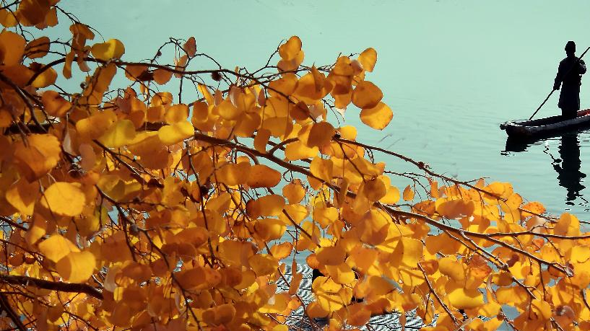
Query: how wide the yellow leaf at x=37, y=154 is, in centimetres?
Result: 5.0 centimetres
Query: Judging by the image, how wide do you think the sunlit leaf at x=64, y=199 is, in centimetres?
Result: 4.5 centimetres
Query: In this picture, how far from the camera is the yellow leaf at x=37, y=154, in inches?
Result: 38.2 inches
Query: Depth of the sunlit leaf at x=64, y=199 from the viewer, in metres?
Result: 0.975 metres
